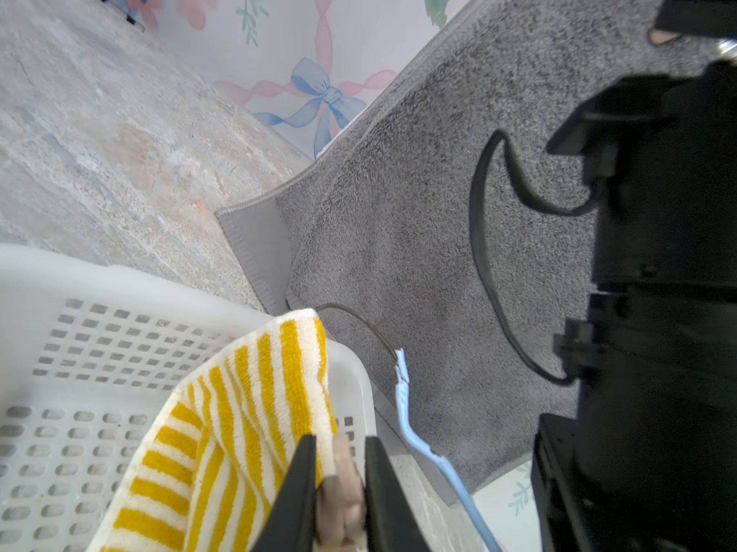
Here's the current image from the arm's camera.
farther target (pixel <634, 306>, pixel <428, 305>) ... Pixel <428, 305>
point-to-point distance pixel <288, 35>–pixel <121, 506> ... 51.9 centimetres
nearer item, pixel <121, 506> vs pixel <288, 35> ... Pixel <121, 506>
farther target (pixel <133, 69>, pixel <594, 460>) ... Pixel <133, 69>
